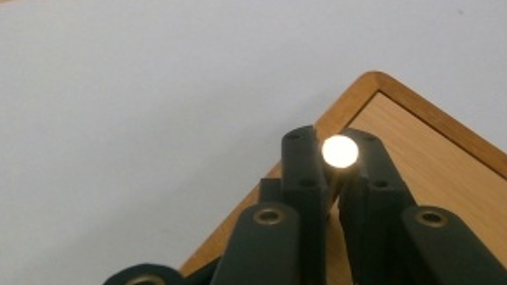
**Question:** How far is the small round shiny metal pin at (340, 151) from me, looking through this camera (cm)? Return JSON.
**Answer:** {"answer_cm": 10.5}

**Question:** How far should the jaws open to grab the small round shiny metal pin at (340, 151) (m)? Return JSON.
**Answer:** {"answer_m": 0.010}

